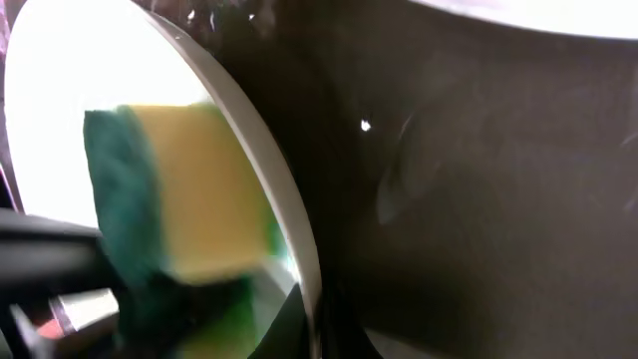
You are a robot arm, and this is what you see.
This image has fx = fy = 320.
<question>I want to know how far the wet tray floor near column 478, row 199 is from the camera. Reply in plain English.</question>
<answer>The distance between the lens and the wet tray floor near column 478, row 199 is 7.0 centimetres.</answer>
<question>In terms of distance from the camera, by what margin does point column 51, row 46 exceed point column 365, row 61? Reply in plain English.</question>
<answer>Behind point column 365, row 61, at a greater camera distance, sits point column 51, row 46, by 5.1 centimetres.</answer>
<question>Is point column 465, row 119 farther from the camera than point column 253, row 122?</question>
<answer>no</answer>
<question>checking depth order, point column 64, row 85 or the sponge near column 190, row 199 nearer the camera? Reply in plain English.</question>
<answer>Between point column 64, row 85 and the sponge near column 190, row 199, the one that comes first in depth is the sponge near column 190, row 199.</answer>
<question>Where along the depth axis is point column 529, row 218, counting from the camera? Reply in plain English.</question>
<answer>The scene depth at point column 529, row 218 is 6.6 centimetres.</answer>
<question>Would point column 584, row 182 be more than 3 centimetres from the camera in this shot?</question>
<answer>yes</answer>
